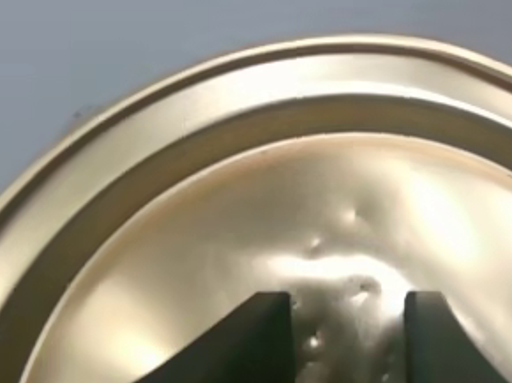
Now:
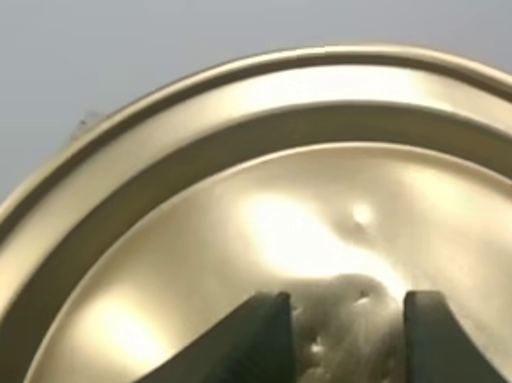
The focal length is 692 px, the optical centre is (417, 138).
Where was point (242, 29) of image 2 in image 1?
out of view
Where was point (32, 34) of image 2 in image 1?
out of view
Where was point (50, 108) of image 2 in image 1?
out of view
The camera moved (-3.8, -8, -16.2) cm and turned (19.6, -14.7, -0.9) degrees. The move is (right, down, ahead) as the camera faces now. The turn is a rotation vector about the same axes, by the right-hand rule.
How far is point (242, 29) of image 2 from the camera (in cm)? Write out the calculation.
Match in image 1: out of view, so can't triangulate
Depth ≈ 47.0 cm
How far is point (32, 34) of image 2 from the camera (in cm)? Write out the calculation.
Match in image 1: out of view, so can't triangulate
Depth ≈ 43.6 cm
